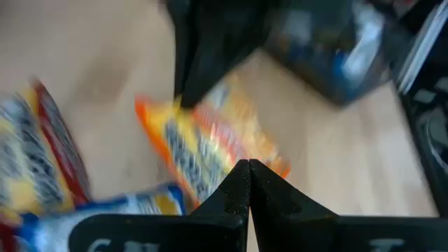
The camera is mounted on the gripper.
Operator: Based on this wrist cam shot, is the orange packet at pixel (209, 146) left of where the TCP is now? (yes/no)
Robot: yes
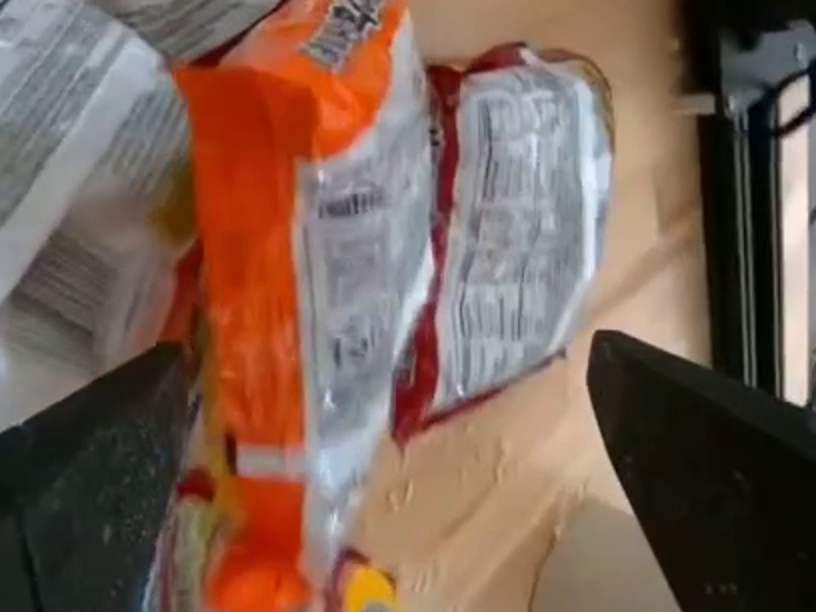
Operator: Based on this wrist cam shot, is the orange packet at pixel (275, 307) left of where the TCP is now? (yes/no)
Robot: yes
